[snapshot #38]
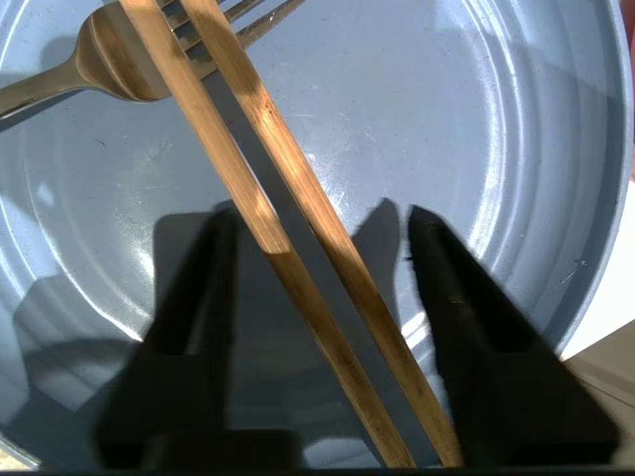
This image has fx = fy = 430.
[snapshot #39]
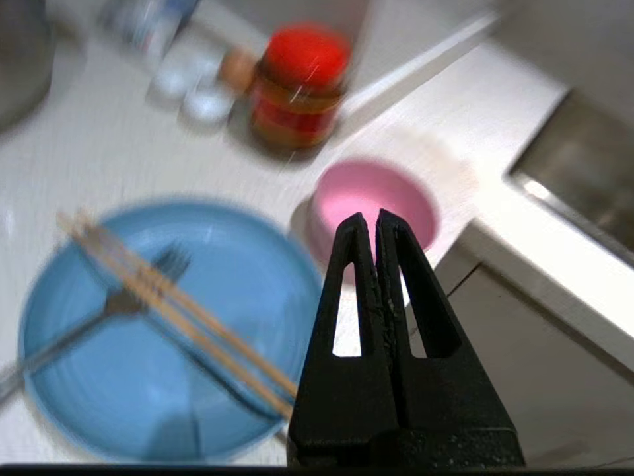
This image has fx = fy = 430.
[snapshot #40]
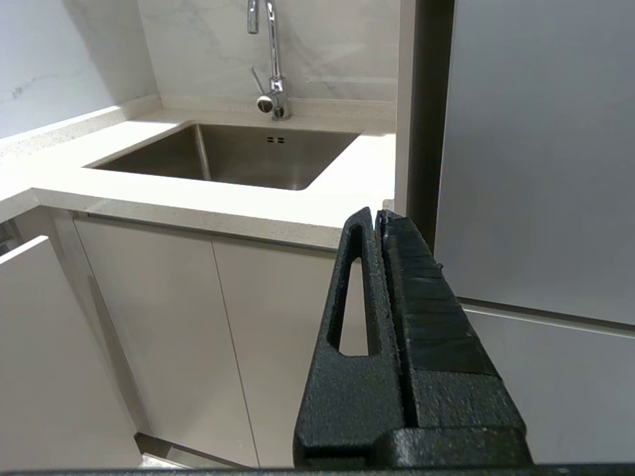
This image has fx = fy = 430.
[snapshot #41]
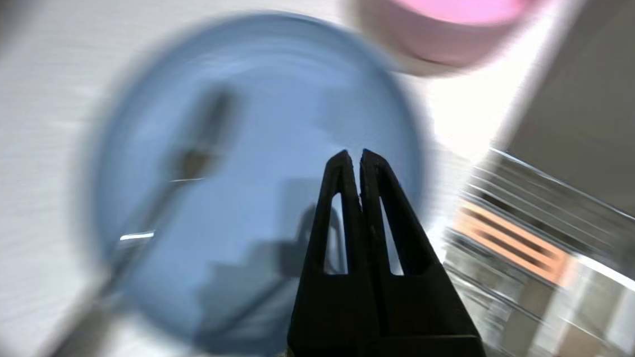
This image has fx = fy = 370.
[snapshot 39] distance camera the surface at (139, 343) Roughly 30.2 centimetres.
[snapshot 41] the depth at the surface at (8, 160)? Roughly 26.4 centimetres.
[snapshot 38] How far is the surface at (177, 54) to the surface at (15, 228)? About 7.0 centimetres apart.
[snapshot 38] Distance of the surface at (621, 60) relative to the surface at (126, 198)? Straight line: 14.3 centimetres.
